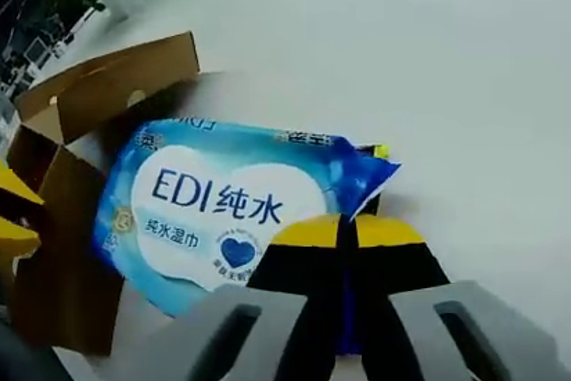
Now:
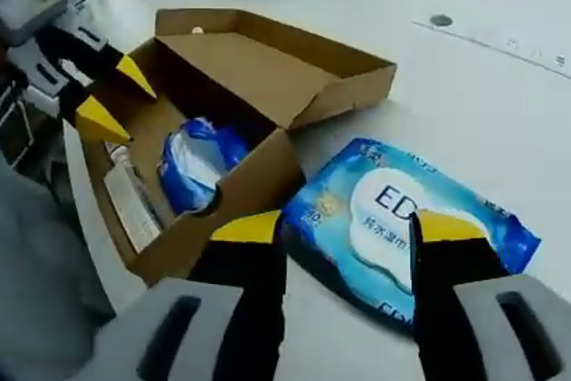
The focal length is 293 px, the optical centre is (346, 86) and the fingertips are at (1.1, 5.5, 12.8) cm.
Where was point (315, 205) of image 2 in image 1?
[112, 226]
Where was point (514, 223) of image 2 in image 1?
[348, 149]
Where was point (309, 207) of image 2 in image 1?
[108, 230]
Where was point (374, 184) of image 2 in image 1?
[150, 175]
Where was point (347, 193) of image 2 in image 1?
[128, 198]
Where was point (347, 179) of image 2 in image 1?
[129, 181]
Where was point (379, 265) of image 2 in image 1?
[176, 276]
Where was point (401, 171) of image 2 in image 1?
[175, 144]
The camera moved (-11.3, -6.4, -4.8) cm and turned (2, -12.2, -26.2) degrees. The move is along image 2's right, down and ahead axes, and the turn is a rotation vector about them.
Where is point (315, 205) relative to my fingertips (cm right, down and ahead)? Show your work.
In image 1: (112, 226)
Lens distortion: too large to triangulate
Estimated depth ~ 19.7 cm
Right of the camera ~ -2.3 cm
Down from the camera ~ 8.6 cm
From the fingertips = (right, down, depth) - fingertips = (-2.3, 8.6, 19.7) - (1.1, 5.5, 12.8) = (-3.4, 3.1, 6.9) cm
Between the fingers? no
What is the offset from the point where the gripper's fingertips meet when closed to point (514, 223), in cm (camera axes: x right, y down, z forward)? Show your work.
In image 1: (348, 149)
Lens distortion: too large to triangulate
Estimated depth ~ 17.6 cm
Right of the camera ~ 12.6 cm
Down from the camera ~ 10.4 cm
From the fingertips = (right, down, depth) - fingertips = (12.6, 10.4, 17.6) - (1.1, 5.5, 12.8) = (11.5, 4.9, 4.8) cm
Between the fingers? no
